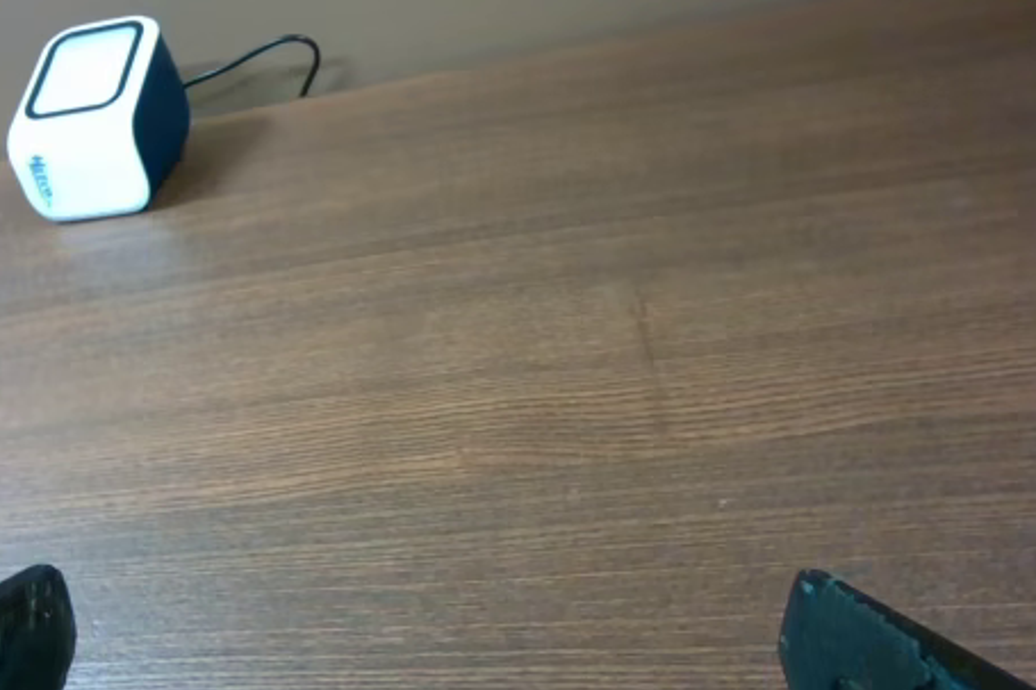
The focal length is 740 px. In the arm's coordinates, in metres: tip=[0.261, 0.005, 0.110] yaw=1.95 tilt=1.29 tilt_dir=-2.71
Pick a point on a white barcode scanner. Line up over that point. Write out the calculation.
White barcode scanner: pixel (103, 117)
Where the gripper would land: below the picture
Offset right in the picture ≈ -0.215 m
Offset up in the picture ≈ 0.375 m
Picture right, in the arm's axes = (cos(yaw), sin(yaw)) = (cos(1.95), sin(1.95)) = (-0.370, 0.929)
Picture up, in the arm's axes = (-sin(yaw), cos(yaw)) = (-0.929, -0.370)
Move = offset right × picture right + offset up × picture up = -0.215 × (-0.370, 0.929) + 0.375 × (-0.929, -0.370) = (-0.269, -0.338) m
Goal = tip + move = (0.261, 0.005) + (-0.269, -0.338) = (-0.008, -0.333) m
Length of the move = √((-0.269)² + (-0.338)²) = 0.432 m
Lined up before the move (within 0.02 m)? 0.432 ≥ 0.02, so no
